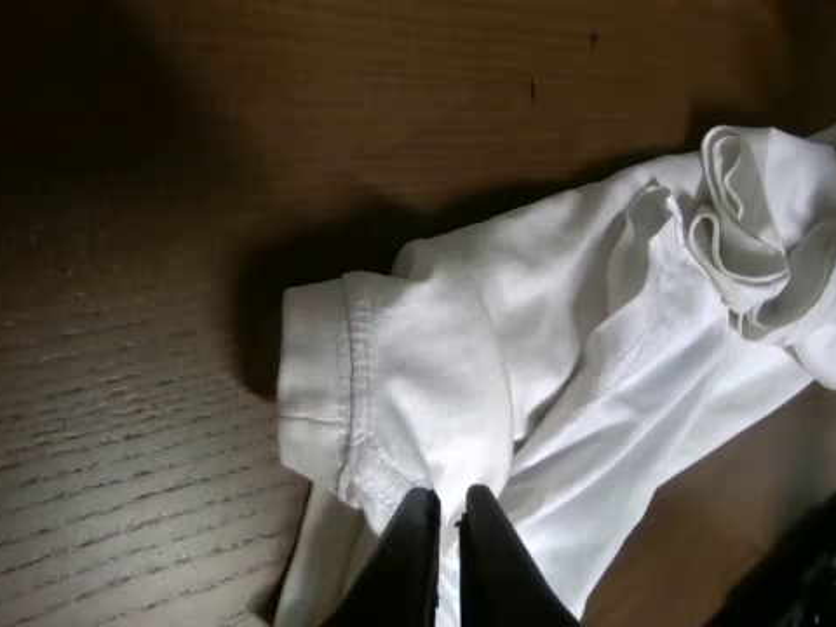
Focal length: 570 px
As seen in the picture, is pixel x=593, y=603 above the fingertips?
No.
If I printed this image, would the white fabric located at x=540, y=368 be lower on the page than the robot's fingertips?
No.
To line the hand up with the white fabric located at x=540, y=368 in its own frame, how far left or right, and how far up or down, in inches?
To line the gripper up with the white fabric located at x=540, y=368 in its own frame, it should move 1.3 inches right and 0.9 inches down.
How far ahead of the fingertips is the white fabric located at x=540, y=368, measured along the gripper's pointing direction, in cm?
Moving straight along its axis, the tool tip reaches the level of the white fabric located at x=540, y=368 after 8.6 centimetres.
